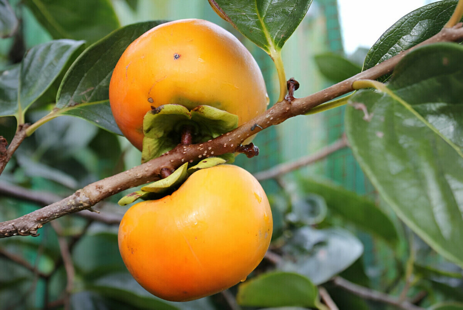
[request] need width of the persimmon fruit at pixel [184, 74]
A rough figure will do.
[reply] 63 millimetres
[request] Estimate the actual length of the green calyx at pixel [169, 182]. A rough figure will do.
[reply] 48 millimetres
[request] Checking: how far is the glossy leaf at pixel [97, 78] from my camera right now? A rough figure will do.
[reply] 275 millimetres
